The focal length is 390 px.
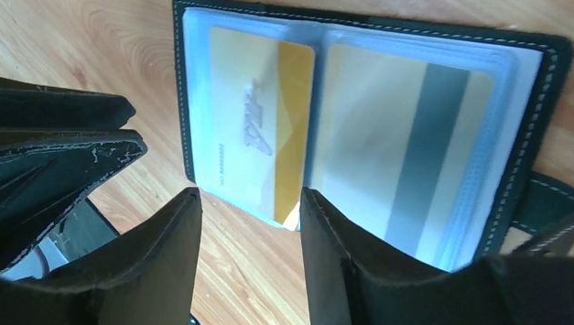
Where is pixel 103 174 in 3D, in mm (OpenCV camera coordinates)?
(-77, 5, 158)

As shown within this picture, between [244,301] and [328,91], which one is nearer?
[328,91]

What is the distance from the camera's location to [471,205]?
13.9 centimetres

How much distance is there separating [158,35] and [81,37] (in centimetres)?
8.0

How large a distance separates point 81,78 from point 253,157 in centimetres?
16.0

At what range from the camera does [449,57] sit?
0.406 ft

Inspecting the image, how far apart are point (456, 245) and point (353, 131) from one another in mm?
55

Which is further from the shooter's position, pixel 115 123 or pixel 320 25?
pixel 115 123

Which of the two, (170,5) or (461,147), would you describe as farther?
(170,5)

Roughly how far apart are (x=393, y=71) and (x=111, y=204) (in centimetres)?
25.7

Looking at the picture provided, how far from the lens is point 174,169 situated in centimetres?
24.1

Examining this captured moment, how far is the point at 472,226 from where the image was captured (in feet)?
0.467

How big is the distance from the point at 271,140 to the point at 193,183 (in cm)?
8.1

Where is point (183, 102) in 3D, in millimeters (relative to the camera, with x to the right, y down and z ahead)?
(-55, -32, 203)

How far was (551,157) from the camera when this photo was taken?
0.417ft

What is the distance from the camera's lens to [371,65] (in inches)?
5.42

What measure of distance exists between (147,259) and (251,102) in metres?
0.105

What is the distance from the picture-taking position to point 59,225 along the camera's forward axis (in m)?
0.372

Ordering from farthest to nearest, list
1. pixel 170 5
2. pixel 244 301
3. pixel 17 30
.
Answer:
pixel 17 30 > pixel 244 301 > pixel 170 5

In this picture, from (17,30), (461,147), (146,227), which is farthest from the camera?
(17,30)

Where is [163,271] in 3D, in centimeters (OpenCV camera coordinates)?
(-2.8, 2.5, 8.7)

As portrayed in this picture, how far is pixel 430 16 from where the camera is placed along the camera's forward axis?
129mm

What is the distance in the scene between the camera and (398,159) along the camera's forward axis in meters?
0.146
